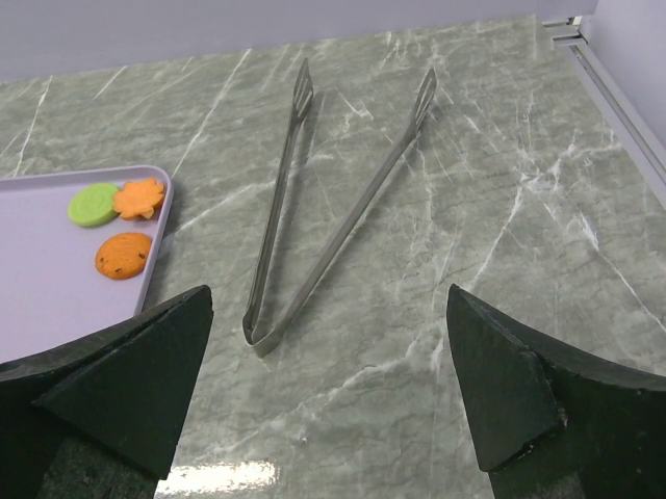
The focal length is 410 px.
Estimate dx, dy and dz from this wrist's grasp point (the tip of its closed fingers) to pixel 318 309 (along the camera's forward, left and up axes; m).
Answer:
(0.123, 0.009, -0.023)

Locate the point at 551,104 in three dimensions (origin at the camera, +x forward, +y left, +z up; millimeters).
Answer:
(366, -190, 129)

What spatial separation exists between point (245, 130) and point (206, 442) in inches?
10.71

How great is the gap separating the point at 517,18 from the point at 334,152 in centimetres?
28.5

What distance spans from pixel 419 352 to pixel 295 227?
13.2 centimetres

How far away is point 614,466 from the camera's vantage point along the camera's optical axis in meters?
0.060

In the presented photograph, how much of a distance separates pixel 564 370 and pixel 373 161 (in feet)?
0.947

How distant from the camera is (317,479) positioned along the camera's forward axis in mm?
215

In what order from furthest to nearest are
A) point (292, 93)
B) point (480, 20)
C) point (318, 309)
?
point (480, 20) > point (292, 93) > point (318, 309)

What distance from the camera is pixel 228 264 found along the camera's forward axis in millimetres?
300

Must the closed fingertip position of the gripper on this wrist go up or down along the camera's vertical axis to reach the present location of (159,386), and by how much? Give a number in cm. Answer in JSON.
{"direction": "down", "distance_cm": 1.9}

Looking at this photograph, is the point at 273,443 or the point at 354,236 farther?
the point at 354,236

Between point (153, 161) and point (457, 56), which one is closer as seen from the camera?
point (153, 161)

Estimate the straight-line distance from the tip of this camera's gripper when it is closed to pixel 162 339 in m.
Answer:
0.058

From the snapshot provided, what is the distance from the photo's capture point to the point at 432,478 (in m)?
0.210

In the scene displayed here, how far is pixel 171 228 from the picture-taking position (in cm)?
32.6

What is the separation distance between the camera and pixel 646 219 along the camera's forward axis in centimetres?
28.7

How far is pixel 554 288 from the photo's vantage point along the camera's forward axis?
0.264 meters

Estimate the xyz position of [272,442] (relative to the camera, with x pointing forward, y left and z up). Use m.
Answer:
(0.227, 0.038, -0.109)

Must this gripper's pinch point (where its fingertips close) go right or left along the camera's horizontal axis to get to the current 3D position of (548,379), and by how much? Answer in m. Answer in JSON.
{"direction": "right", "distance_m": 0.044}

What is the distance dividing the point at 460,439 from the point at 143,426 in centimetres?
17.4

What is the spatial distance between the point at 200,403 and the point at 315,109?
279 millimetres

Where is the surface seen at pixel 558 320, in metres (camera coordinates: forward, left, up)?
(0.251, -0.134, -0.045)

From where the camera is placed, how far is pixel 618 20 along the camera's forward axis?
41.7 cm

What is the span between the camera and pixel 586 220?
291 millimetres

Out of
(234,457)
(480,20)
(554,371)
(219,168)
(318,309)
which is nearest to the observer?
(554,371)
